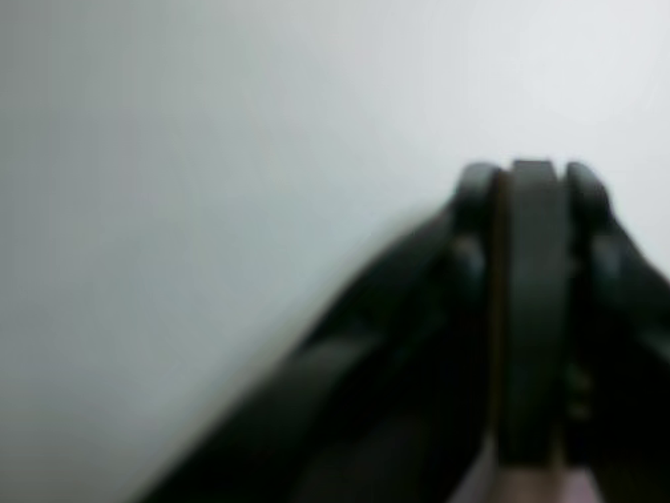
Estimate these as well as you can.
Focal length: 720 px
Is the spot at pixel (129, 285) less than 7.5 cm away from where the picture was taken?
Nope.
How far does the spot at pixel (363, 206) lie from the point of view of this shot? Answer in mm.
129
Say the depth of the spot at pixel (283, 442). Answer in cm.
6.7
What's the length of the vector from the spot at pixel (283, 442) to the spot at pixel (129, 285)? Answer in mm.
72
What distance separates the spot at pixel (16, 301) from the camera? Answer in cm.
13.4
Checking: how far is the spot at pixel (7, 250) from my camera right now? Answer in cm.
13.4
